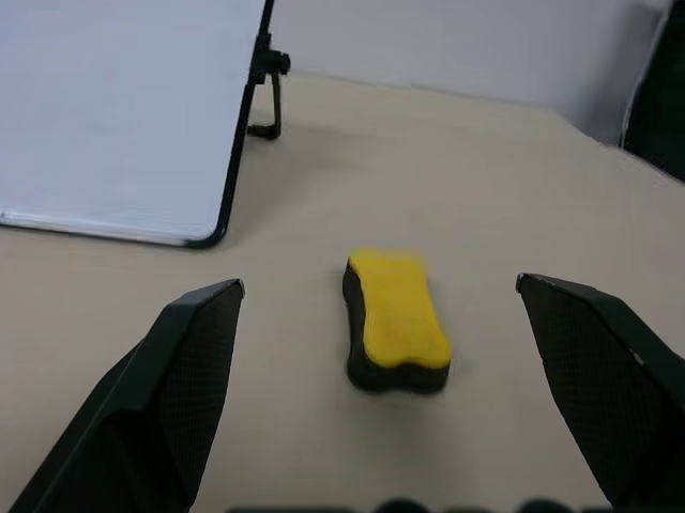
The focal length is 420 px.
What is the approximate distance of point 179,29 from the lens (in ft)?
0.789

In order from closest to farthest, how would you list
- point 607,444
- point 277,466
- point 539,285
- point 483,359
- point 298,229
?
point 607,444, point 539,285, point 277,466, point 483,359, point 298,229

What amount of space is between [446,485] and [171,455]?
0.105m

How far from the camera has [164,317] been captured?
2.88 inches

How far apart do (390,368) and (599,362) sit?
0.299 ft

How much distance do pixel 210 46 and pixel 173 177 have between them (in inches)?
3.39

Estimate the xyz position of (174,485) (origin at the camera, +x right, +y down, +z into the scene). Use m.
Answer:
(-0.026, 0.036, 0.066)

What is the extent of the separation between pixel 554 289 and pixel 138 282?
168 millimetres

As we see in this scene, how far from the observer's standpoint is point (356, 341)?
0.550 ft

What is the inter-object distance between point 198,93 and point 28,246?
4.50 inches

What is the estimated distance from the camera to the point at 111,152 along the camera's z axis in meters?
0.212

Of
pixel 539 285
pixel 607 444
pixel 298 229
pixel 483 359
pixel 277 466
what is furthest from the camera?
pixel 298 229

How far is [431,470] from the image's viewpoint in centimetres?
14.0

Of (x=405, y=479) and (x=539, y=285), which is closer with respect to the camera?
(x=539, y=285)

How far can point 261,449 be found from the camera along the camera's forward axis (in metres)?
0.137

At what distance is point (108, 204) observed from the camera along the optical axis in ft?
0.669

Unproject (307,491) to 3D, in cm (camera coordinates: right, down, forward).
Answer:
(-0.9, 7.2, 12.8)

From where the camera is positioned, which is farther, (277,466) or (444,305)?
(444,305)

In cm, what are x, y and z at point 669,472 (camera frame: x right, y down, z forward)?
(4.9, 3.2, 6.2)

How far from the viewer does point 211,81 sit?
0.768 feet

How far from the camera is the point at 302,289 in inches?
8.08

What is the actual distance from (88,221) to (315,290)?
0.113 meters

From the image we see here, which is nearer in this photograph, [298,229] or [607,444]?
[607,444]
